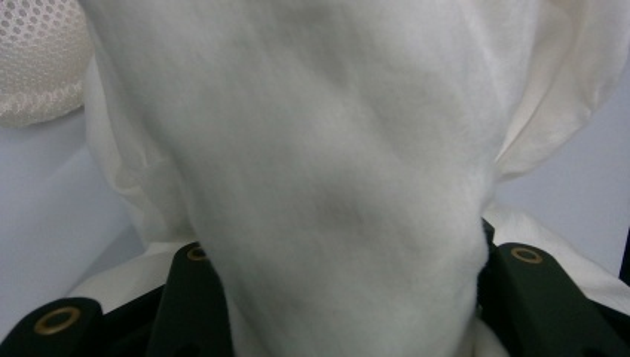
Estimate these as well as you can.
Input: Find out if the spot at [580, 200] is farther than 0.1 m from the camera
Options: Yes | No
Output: Yes
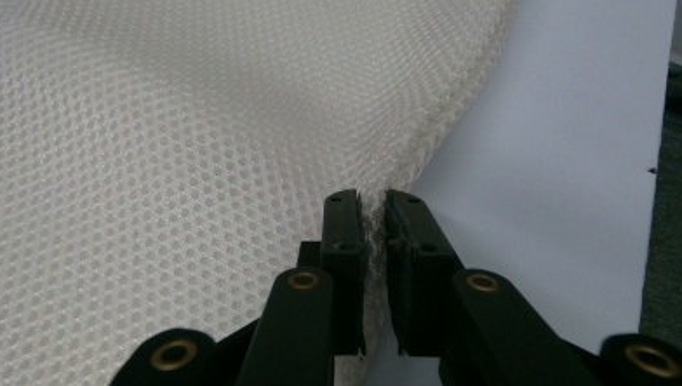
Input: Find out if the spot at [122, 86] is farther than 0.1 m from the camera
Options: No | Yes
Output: Yes
